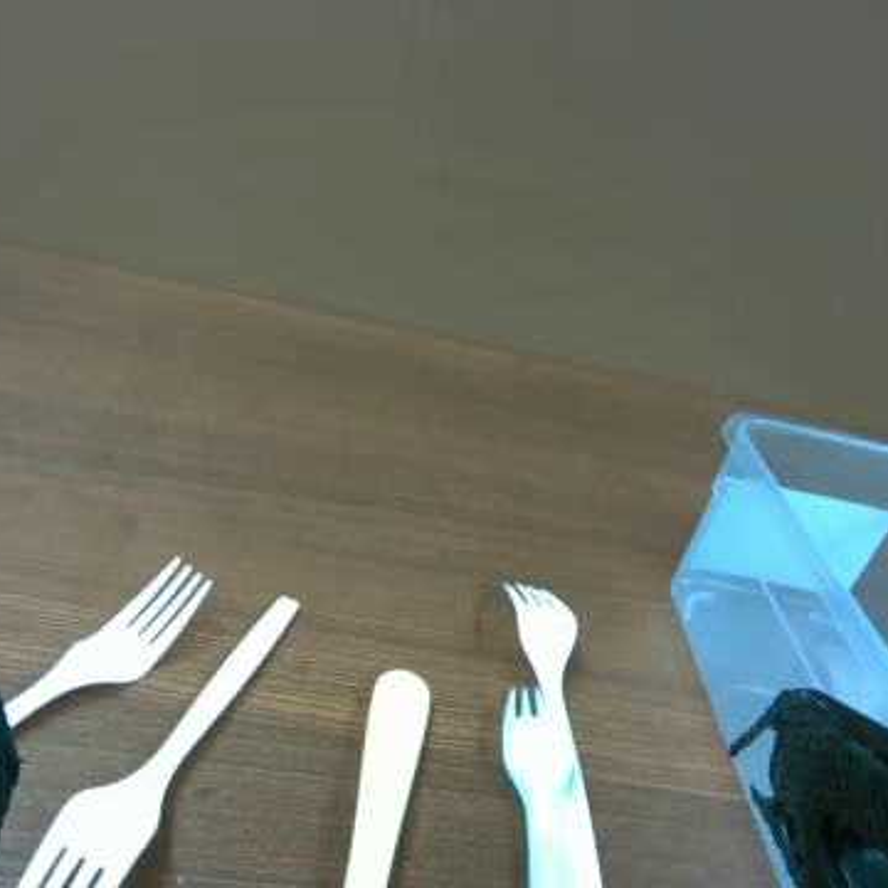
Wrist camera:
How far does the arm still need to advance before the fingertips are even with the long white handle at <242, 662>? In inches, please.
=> 6.8 inches.
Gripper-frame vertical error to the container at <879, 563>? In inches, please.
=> Down 6.4 inches.
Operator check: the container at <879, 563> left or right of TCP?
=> Right.
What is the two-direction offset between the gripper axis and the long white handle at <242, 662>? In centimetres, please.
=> Left 5.9 centimetres, down 14.1 centimetres.
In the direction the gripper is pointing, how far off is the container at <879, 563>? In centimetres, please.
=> 27.2 centimetres.
